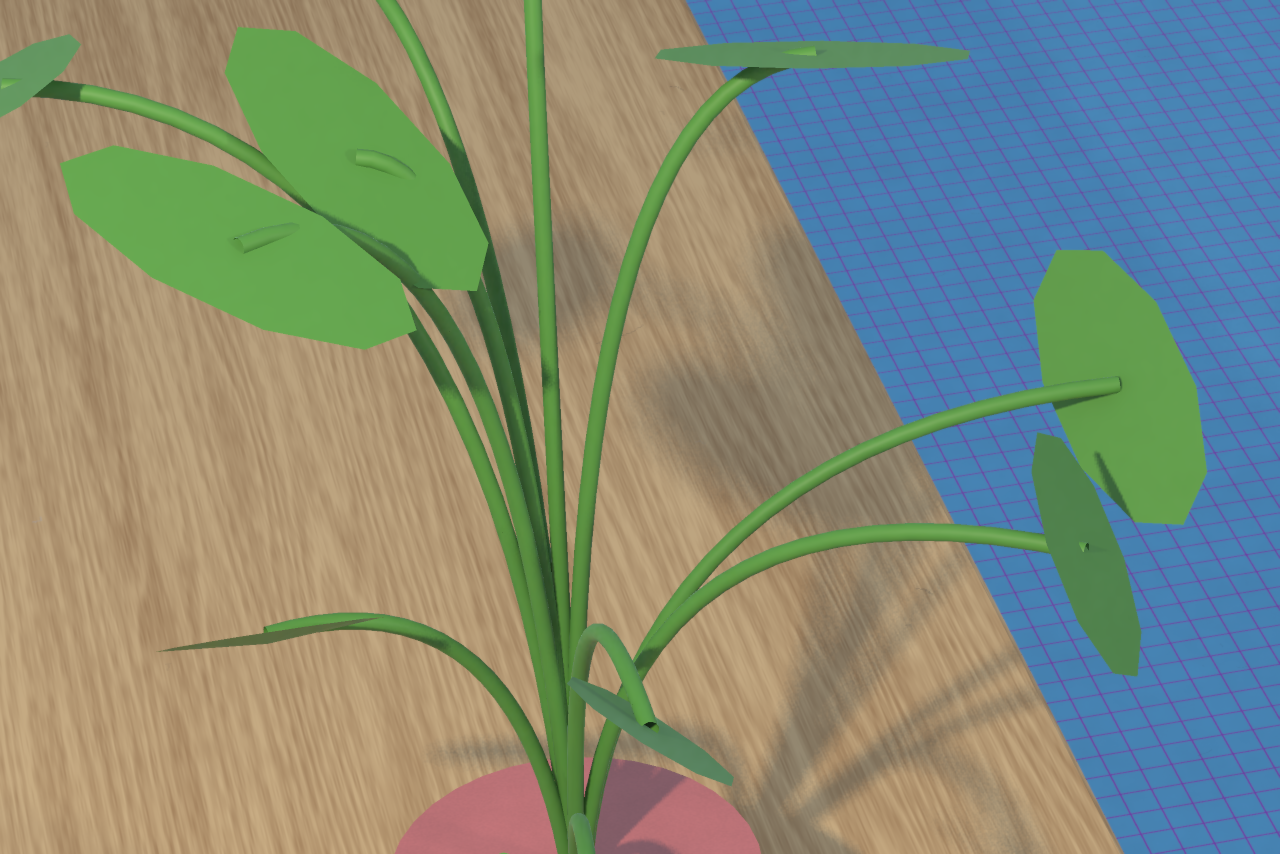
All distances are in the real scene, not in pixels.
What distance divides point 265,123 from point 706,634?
36.6 cm

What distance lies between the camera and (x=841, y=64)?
2.985 ft

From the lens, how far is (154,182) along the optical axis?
0.884 m

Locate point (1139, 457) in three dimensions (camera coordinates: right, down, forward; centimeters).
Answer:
(11.3, 0.7, 97.3)

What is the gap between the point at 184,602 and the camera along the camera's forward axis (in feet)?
4.192

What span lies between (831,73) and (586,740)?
6.248ft

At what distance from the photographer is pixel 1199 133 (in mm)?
2994

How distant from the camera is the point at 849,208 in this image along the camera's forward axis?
2924 millimetres

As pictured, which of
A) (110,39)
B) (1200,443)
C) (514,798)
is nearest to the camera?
(1200,443)

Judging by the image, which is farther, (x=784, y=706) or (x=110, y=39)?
(x=110, y=39)

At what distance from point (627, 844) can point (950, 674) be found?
212mm

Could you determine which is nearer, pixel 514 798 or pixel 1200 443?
pixel 1200 443

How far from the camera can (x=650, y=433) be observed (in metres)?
1.345

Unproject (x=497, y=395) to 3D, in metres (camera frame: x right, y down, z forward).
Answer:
(-0.045, -0.010, 1.366)

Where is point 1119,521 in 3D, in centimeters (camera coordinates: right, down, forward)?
(29.1, 5.7, 260.5)

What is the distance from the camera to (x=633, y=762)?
3.524 feet

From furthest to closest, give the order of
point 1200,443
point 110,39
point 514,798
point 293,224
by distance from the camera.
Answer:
point 110,39
point 514,798
point 1200,443
point 293,224

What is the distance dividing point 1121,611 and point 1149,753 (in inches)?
59.61

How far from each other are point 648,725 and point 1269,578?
1.706m

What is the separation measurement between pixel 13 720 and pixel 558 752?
0.271m

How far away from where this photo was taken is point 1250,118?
9.871 ft

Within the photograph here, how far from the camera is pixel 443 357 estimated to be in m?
1.386
